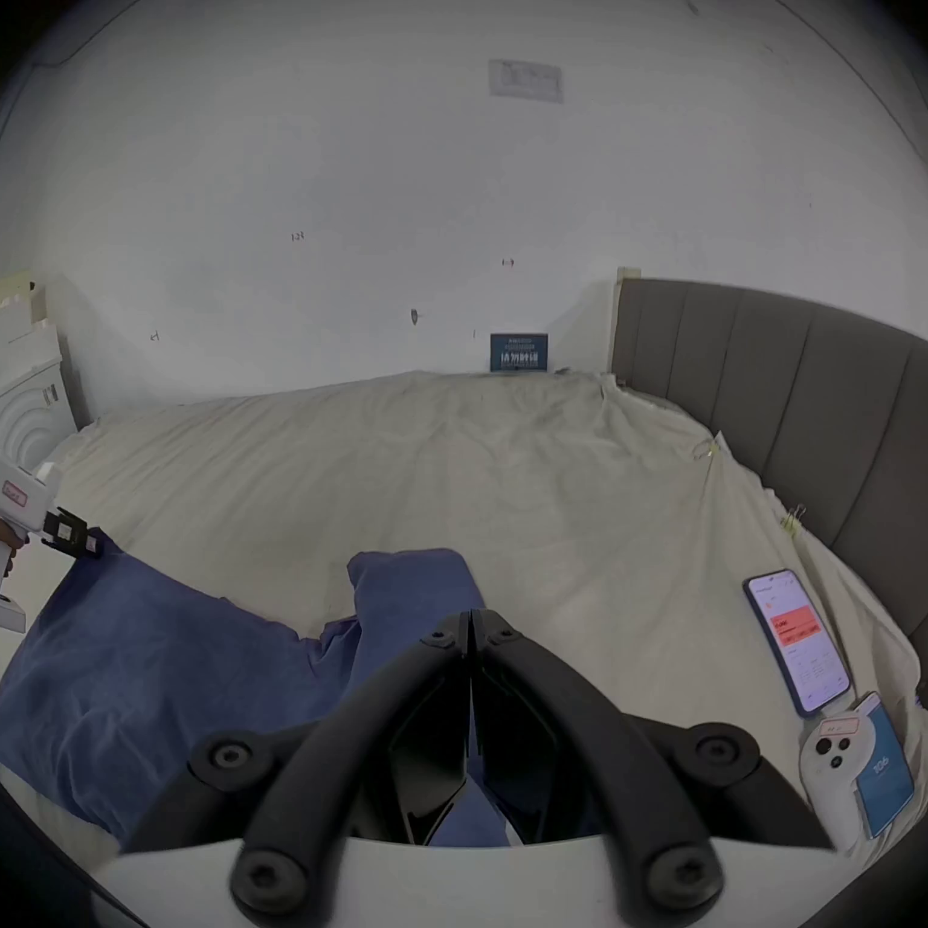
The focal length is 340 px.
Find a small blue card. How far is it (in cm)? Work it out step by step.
Location: (513, 353)
Endpoints: (490, 352), (547, 352)
Size in the image = 547 - 490 = 57 px
Actual size: about 17.6 cm
Distance = focal length * actual size / size in the image = 340 * 17.6 / 57 = 105.0 cm
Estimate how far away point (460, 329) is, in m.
0.96
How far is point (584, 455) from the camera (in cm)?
50.4
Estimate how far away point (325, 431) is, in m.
0.62
